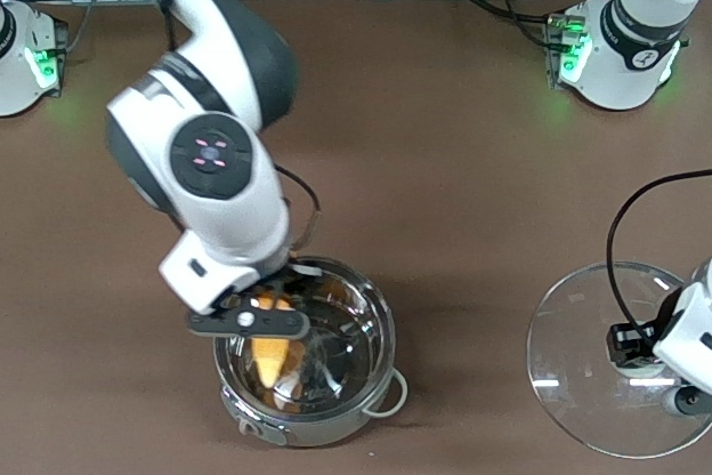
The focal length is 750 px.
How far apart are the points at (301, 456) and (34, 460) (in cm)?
38.3
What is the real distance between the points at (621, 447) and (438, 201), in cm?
46.4
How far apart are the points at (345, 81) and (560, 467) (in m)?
0.72
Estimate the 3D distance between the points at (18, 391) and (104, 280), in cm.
21.0
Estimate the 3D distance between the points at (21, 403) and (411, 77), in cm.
82.8
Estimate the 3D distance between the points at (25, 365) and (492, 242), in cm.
73.9
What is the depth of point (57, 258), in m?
1.19
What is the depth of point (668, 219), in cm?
118.6
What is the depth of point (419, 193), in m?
1.21
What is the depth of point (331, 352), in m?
1.07
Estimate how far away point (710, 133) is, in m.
1.25
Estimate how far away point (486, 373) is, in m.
1.10
